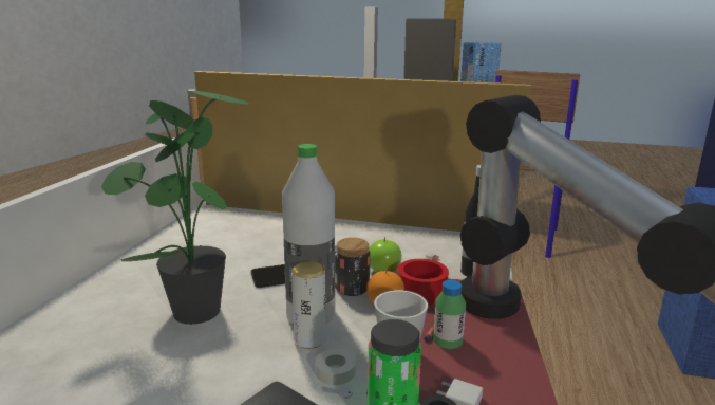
Q: For the jar at [352, 267] and the can at [308, 305], which is farther from the camera?
A: the jar
Q: Camera-to-spot at pixel [480, 270] range (centimetres)? Roughly is fine.
A: 96 centimeters
Q: i need the depth for the bottle at [308, 224]
(Unit: centimetres) Roughly is fine.
A: 86 centimeters
Q: how far away is the spot at pixel [492, 235] from the camera in this shot
(Unit: centimetres) Roughly is fine.
A: 90 centimeters
